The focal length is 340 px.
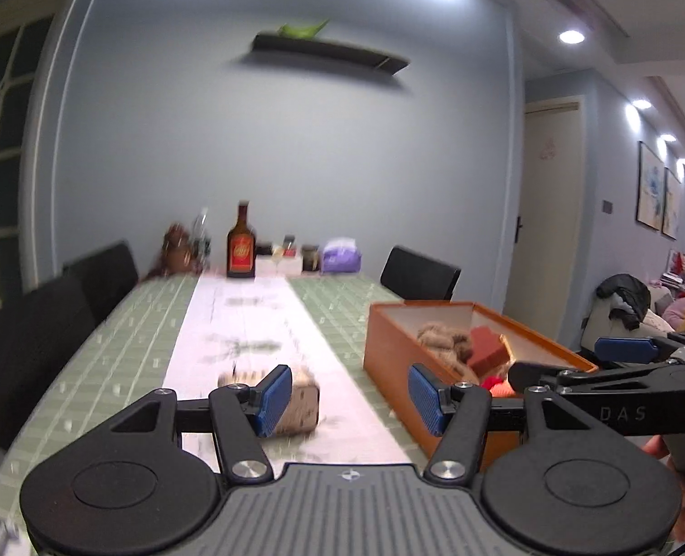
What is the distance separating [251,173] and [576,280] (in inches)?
91.69

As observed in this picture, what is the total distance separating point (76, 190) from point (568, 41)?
9.542ft

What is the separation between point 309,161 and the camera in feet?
3.97

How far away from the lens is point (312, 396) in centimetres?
35.8

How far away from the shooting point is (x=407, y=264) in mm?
1110

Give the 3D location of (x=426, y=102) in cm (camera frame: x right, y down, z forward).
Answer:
(35.7, -76.9, 129.8)

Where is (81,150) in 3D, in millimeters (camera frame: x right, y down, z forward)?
(-967, -484, 909)

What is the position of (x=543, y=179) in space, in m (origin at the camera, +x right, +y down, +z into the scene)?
(1.684, -0.845, 2.400)

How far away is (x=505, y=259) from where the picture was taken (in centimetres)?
162.0

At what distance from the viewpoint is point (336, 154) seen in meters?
1.24

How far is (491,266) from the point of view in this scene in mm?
1604

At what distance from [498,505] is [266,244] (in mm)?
1184

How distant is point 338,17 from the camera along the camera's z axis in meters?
1.09

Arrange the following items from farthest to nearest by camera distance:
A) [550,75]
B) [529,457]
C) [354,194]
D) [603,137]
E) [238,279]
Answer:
[550,75]
[603,137]
[354,194]
[238,279]
[529,457]

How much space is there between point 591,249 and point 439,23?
6.090 feet

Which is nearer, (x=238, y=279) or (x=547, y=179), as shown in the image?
(x=238, y=279)

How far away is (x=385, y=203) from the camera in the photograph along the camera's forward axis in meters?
1.34

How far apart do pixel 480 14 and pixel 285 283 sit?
5.575 ft

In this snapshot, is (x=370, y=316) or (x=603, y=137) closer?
(x=370, y=316)

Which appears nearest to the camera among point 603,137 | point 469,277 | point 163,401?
point 163,401

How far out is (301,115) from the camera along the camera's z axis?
3.799ft

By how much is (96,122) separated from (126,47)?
0.32m

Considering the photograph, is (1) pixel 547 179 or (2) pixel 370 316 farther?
(1) pixel 547 179
